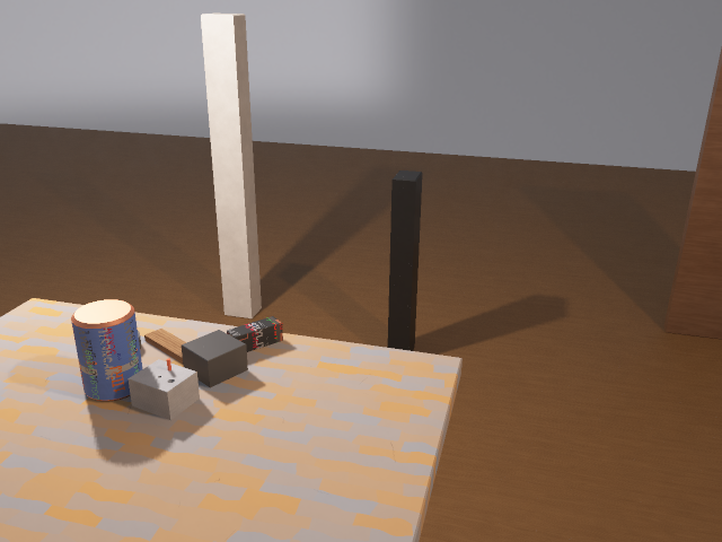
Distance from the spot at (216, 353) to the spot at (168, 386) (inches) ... 3.4 inches
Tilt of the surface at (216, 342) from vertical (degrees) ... 90°
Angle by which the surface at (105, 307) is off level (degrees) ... 0°
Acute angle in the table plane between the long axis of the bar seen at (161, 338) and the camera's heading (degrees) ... 48°
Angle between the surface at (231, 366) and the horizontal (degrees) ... 90°
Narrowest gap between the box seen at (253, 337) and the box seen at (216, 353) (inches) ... 0.5 inches
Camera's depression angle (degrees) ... 23°
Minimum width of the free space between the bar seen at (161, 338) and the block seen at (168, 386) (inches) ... 2.1 inches
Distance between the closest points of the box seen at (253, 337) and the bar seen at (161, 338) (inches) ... 1.6 inches
